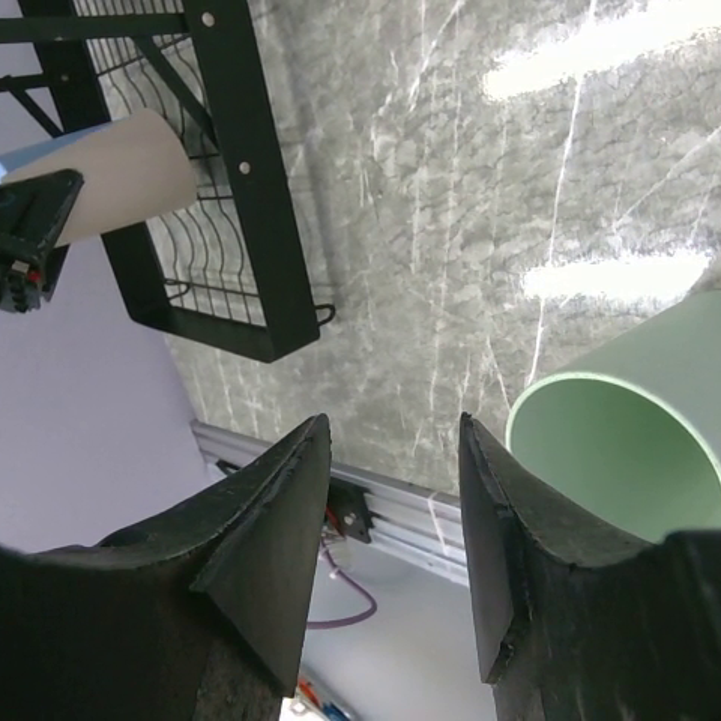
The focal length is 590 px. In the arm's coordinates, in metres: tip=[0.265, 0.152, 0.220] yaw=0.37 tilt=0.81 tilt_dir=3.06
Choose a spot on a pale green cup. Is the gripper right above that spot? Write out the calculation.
Pale green cup: pixel (649, 431)
Where the gripper would land: (710, 229)
Gap right in the picture ≈ 0.012 m (measured parallel to the ground, though from here the point appears left of the landing spot)
Gap up in the picture ≈ -0.084 m
Picture right, in the arm's axes = (cos(yaw), sin(yaw)) = (cos(0.37), sin(0.37)) = (0.932, 0.362)
Picture up, in the arm's axes = (-sin(yaw), cos(yaw)) = (-0.362, 0.932)
Move = gap right × picture right + gap up × picture up = 0.012 × (0.932, 0.362) + (-0.084) × (-0.362, 0.932) = (0.042, -0.074) m
Goal = tip + move = (0.265, 0.152) + (0.042, -0.074) = (0.307, 0.078) m
Length of the move = √(0.042² + (-0.074)²) = 0.085 m
Lined up (within 0.02 m)? 0.085 ≥ 0.02, so no
